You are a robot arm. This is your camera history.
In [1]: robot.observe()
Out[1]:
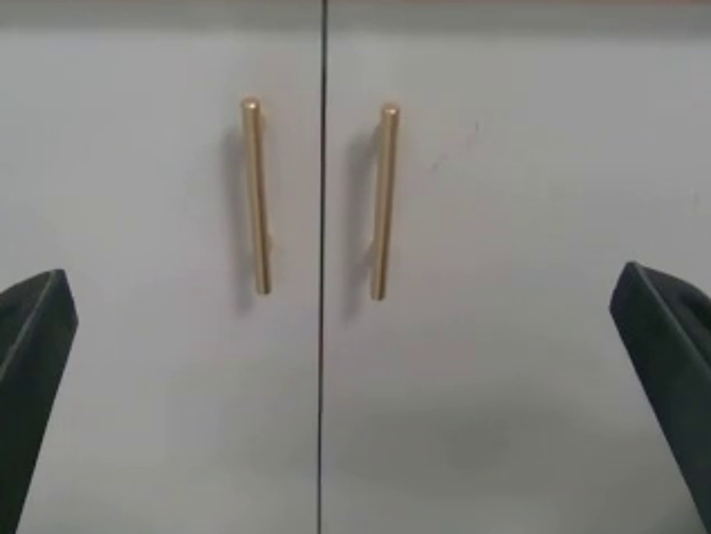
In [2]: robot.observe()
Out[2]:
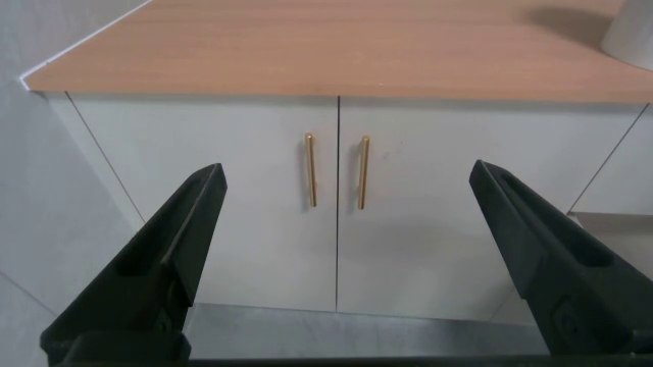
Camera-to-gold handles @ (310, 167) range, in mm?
About 448 millimetres.
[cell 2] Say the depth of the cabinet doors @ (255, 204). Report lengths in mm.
About 519 millimetres.
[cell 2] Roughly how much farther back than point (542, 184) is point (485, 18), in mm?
About 156 millimetres.
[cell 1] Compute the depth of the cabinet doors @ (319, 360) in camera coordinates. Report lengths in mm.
About 502 millimetres.
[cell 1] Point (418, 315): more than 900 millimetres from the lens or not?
Nope.
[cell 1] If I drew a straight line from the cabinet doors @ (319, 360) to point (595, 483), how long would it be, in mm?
About 254 millimetres.
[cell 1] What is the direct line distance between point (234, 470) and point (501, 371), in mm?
About 239 millimetres.
